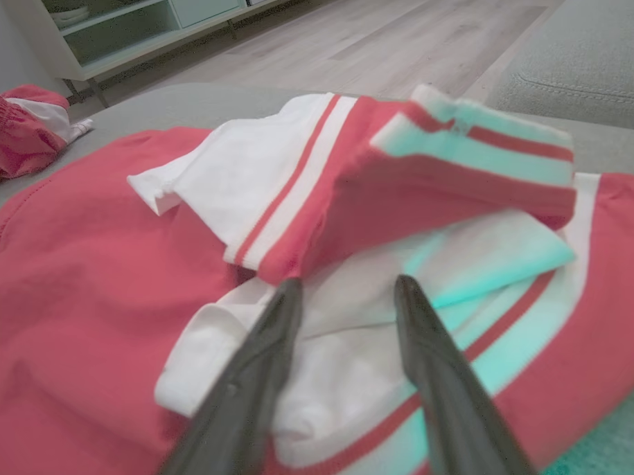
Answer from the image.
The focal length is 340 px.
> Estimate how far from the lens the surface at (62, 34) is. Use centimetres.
approx. 150.2 cm
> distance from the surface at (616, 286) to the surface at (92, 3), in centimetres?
approx. 223.6 cm
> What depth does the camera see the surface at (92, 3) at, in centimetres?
approx. 168.1 cm
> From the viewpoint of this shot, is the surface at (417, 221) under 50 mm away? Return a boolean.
false
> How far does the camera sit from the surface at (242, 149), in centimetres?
approx. 15.6 cm
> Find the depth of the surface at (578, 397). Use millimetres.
approx. 79 mm
